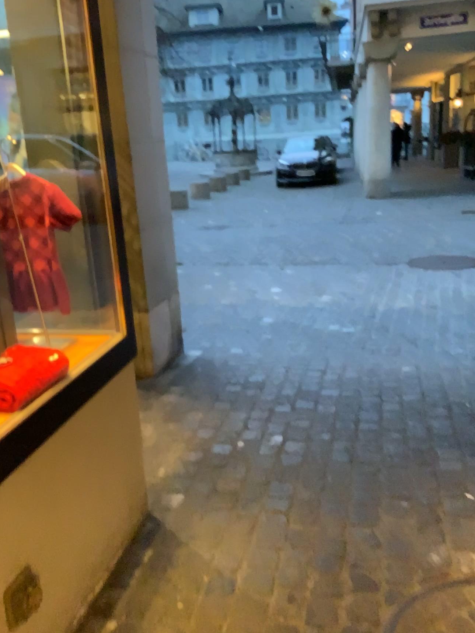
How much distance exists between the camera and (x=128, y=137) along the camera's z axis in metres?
2.91

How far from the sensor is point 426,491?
2169 millimetres

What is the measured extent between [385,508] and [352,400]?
91 cm

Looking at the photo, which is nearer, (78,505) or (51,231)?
(78,505)

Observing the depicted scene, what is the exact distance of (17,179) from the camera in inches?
67.6

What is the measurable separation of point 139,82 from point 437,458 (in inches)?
89.4

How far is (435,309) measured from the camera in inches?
174

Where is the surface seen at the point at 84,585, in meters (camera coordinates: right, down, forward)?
(-0.45, 0.78, 1.74)

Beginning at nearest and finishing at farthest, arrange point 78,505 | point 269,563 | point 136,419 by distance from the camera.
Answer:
point 78,505
point 269,563
point 136,419

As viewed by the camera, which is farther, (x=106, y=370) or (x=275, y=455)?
(x=275, y=455)

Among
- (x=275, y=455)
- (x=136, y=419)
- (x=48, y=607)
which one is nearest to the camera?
(x=48, y=607)

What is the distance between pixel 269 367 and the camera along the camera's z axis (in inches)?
136

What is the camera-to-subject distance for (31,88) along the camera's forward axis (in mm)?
3053

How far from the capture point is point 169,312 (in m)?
3.57

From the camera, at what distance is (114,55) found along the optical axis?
2871mm

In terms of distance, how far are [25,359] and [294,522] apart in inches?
42.4

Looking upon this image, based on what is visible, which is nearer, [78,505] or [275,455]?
[78,505]

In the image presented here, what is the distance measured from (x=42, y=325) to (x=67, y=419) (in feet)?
1.75

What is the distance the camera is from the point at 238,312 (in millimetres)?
4591

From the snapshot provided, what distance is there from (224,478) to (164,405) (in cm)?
76

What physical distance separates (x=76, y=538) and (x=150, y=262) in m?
2.18

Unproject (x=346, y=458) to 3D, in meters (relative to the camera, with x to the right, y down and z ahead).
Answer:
(0.44, 0.58, 2.42)

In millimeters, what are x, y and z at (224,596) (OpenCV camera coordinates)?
(-36, 814, 1740)
